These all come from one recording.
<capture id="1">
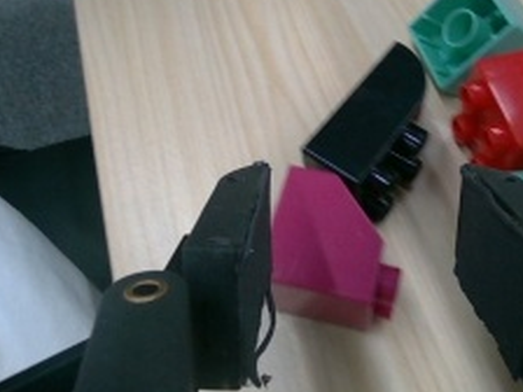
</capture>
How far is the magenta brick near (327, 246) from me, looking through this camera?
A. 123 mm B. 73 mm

A. 123 mm

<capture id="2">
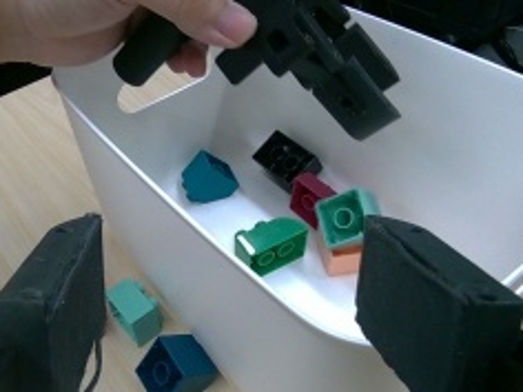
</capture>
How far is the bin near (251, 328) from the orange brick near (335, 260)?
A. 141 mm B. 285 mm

A. 141 mm

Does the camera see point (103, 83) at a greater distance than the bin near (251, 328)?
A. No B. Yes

B. Yes

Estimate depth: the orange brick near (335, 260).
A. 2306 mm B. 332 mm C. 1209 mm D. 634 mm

B. 332 mm

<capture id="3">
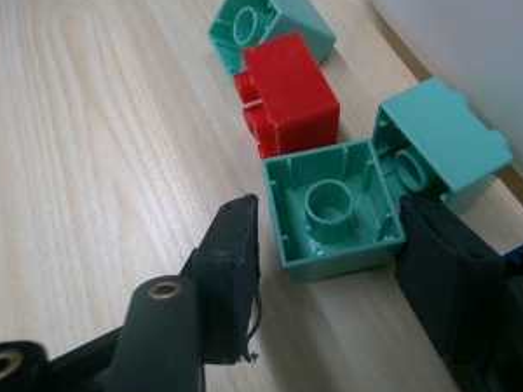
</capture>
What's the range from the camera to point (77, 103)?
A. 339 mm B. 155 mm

B. 155 mm

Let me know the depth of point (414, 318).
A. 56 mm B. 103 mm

B. 103 mm

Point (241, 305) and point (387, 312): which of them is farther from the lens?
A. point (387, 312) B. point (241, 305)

A. point (387, 312)

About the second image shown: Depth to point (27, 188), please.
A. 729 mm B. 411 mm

B. 411 mm

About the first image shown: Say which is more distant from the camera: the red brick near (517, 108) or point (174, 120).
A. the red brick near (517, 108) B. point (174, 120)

B. point (174, 120)

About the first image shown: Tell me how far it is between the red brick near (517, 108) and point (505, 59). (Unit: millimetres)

18 mm.

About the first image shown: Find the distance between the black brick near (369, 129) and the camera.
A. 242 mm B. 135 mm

B. 135 mm

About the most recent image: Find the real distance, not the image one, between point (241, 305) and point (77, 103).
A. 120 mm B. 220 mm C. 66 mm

A. 120 mm

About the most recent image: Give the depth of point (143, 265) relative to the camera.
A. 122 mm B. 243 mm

A. 122 mm

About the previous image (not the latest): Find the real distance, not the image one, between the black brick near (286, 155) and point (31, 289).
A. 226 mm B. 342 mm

B. 342 mm

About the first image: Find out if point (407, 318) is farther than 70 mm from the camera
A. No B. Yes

B. Yes

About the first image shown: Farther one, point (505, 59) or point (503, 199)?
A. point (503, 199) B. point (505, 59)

B. point (505, 59)

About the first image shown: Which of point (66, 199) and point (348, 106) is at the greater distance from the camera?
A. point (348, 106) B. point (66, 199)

B. point (66, 199)

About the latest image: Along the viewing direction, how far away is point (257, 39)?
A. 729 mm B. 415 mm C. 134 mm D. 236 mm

C. 134 mm

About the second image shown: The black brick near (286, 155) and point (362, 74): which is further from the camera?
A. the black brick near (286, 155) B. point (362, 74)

A. the black brick near (286, 155)

